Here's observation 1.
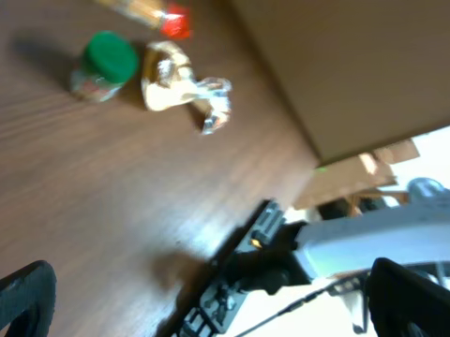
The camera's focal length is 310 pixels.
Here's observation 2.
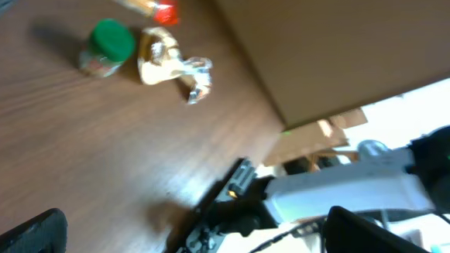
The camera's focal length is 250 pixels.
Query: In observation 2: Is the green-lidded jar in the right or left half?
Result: left
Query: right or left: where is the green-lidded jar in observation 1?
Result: left
